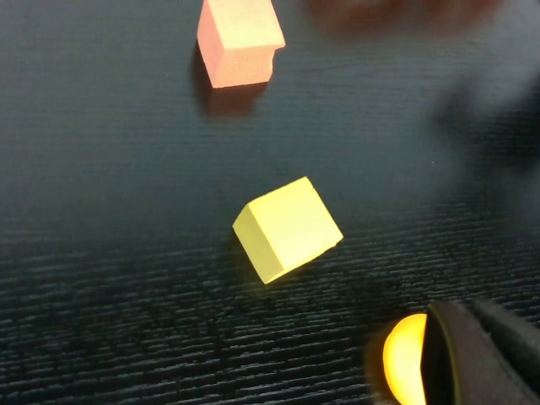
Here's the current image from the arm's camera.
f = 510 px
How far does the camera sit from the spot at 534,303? 0.310 m
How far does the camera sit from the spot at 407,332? 0.260 m
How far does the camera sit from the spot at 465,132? 0.348 m
